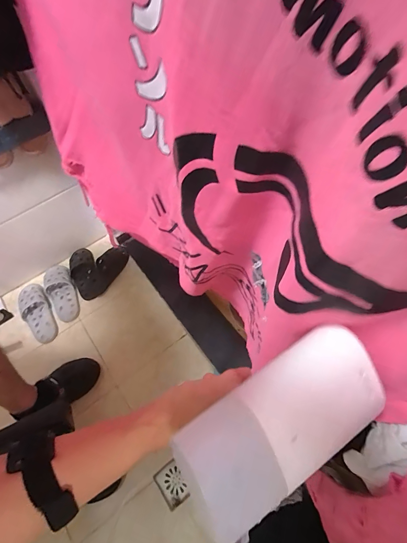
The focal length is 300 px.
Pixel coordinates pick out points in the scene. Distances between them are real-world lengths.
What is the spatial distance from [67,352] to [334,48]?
1173mm

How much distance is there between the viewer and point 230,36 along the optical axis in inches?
6.57

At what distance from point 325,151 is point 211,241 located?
0.665 feet

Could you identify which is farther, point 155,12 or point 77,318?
point 77,318

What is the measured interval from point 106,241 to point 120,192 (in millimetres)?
886

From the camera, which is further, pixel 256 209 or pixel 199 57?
pixel 256 209

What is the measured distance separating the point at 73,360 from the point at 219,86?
108.5 cm

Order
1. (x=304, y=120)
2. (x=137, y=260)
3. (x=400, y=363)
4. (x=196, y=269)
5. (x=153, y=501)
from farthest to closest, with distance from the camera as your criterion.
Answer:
1. (x=137, y=260)
2. (x=153, y=501)
3. (x=196, y=269)
4. (x=400, y=363)
5. (x=304, y=120)

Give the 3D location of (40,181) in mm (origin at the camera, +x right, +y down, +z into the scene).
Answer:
(-539, -297, 985)

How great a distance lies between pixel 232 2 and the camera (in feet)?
0.509

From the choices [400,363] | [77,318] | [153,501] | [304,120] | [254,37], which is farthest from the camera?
[77,318]

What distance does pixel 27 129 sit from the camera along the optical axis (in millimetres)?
821

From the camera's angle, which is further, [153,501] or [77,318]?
[77,318]

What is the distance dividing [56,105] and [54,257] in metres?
0.985

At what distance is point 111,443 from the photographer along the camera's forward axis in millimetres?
274

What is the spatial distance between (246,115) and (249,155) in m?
0.033

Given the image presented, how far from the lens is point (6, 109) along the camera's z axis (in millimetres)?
756

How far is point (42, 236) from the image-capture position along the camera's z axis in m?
1.207

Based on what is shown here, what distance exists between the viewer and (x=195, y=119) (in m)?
0.238

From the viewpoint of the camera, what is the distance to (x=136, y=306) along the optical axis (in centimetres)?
119.3

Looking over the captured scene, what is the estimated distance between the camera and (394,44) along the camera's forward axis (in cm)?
11.4

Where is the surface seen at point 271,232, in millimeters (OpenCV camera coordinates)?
(75, -43, 329)

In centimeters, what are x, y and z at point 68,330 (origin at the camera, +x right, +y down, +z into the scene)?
(-52.0, 22.8, 114.9)
